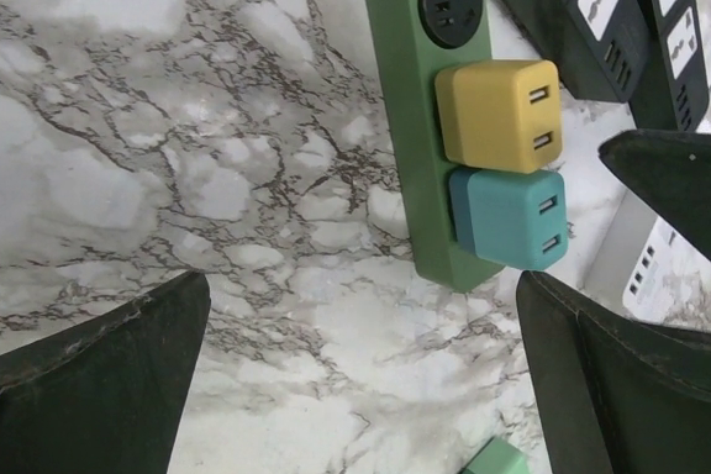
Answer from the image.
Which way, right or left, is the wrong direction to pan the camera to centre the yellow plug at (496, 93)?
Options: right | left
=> left
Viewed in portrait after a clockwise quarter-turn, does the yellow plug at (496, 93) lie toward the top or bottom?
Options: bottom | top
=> bottom
